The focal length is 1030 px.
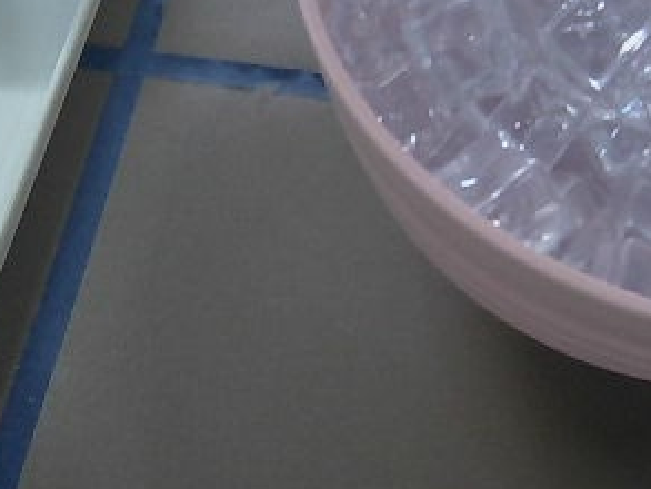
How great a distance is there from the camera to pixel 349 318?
0.286 metres

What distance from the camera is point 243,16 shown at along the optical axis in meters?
0.340

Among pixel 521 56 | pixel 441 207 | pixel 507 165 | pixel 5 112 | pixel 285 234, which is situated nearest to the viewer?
pixel 441 207

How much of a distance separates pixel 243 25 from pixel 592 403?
163mm

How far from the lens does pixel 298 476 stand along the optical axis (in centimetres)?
26.5

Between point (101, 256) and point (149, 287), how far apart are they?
0.018m

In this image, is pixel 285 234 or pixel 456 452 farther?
pixel 285 234

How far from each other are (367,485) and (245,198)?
0.305ft

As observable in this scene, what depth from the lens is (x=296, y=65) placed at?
1.083 feet

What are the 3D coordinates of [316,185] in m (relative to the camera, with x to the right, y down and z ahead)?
(-0.003, -0.017, 0.307)

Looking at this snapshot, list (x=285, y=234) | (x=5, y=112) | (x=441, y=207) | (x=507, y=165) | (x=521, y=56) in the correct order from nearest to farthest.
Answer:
(x=441, y=207) → (x=507, y=165) → (x=521, y=56) → (x=285, y=234) → (x=5, y=112)

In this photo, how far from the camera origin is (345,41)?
23.7 cm

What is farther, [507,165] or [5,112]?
[5,112]

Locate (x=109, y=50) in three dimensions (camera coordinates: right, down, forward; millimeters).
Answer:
(-69, -62, 334)

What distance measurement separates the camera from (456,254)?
21.3cm

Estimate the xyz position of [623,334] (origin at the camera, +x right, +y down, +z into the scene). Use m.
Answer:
(0.057, 0.017, 0.197)

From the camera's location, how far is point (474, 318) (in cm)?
28.5

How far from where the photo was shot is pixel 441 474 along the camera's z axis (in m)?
0.263

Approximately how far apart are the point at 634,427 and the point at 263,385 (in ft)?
0.324

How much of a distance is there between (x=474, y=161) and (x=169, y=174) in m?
0.115

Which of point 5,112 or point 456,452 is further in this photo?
point 5,112

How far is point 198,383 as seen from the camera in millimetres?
278

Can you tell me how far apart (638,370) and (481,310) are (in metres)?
0.071
